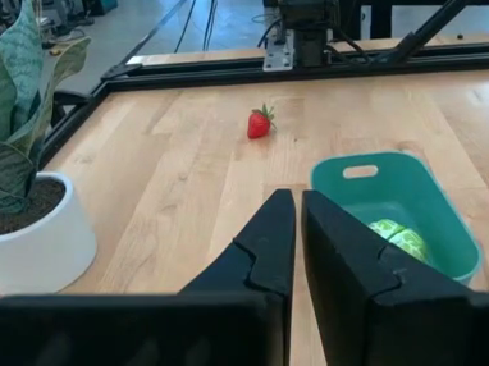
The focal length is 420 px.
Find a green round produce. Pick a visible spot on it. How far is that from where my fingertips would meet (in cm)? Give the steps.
Where the fingertips would meet: at (300, 212), depth: about 11.0 cm
Green round produce: at (405, 236), depth: about 32.7 cm
Forward = object depth - fingertip depth = 32.7 - 11.0 = 21.7 cm
Right of the fingertips: about 10.3 cm
Down from the fingertips: about 5.7 cm
Total distance = sqrt(forward^2 + right^2 + down^2) = sqrt(21.7^2 + 10.3^2 + 5.7^2) = 24.7 cm
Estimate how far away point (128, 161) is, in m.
0.541
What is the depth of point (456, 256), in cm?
31.1
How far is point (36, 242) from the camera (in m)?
0.340
